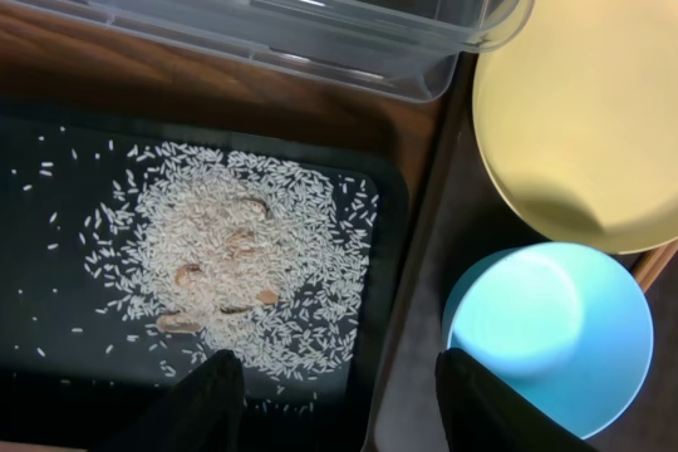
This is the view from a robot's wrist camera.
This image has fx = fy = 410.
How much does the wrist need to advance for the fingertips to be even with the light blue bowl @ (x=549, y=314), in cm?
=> approximately 15 cm
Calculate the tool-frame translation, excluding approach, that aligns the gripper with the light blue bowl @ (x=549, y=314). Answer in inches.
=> right by 6 in, down by 4 in
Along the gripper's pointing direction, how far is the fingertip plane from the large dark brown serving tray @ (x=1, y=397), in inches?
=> approximately 4 in
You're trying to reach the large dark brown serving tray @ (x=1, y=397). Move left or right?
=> left
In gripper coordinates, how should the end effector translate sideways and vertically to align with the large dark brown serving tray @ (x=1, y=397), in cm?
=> left by 21 cm, down by 14 cm
